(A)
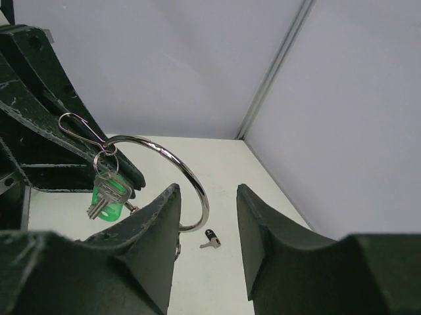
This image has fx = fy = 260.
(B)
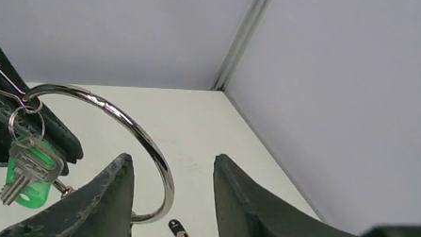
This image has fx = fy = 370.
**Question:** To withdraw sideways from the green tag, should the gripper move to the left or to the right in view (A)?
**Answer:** Right.

